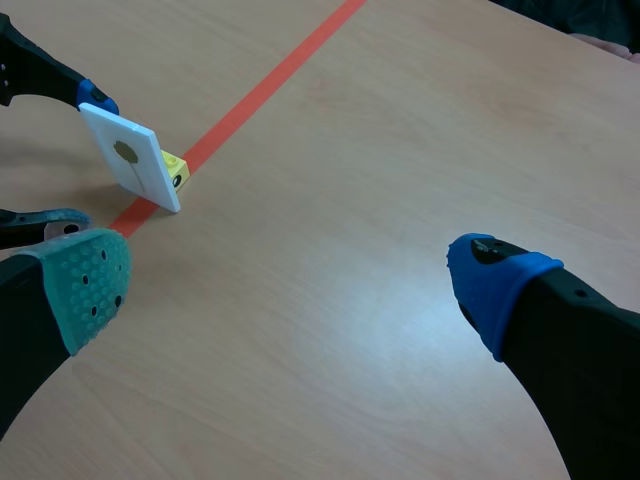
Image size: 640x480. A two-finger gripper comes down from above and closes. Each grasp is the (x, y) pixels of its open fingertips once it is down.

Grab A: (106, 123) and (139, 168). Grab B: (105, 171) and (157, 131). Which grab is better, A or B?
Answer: B

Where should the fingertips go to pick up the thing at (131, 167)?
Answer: [[79, 133], [177, 167]]

